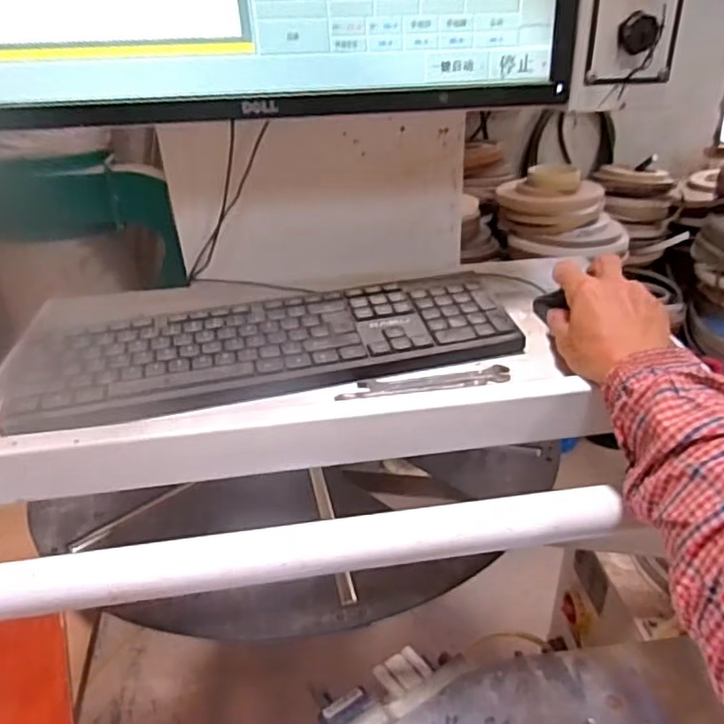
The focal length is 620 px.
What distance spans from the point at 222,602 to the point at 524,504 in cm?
34.7

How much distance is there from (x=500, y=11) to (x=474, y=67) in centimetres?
4.2

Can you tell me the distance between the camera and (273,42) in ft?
1.61

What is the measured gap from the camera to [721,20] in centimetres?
199.6

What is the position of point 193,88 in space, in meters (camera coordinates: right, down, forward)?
(-0.129, -0.210, 0.505)

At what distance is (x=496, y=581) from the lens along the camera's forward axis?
58.24 inches

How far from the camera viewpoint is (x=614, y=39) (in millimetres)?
510

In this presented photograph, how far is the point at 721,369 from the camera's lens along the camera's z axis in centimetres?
200.3

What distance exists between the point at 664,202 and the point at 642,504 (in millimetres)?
1871

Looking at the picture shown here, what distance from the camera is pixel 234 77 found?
0.50 meters

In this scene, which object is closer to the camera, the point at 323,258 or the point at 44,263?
the point at 323,258

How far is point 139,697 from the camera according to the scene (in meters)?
1.44

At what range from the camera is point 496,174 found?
2.05m

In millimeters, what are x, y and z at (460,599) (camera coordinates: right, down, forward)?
(249, 598, 1507)

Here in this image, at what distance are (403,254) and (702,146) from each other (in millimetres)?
1922

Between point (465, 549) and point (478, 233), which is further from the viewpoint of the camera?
point (478, 233)

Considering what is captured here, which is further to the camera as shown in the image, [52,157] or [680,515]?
[52,157]

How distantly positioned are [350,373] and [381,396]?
0.04 metres

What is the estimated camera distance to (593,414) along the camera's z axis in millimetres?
485

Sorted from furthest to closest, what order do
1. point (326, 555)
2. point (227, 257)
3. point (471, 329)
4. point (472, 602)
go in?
point (472, 602) → point (227, 257) → point (471, 329) → point (326, 555)

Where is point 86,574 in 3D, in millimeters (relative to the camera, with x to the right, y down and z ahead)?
(-185, 145, 420)

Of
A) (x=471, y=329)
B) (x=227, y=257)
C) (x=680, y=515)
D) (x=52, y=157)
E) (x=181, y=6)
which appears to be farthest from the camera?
(x=52, y=157)

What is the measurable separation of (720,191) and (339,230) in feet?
5.33
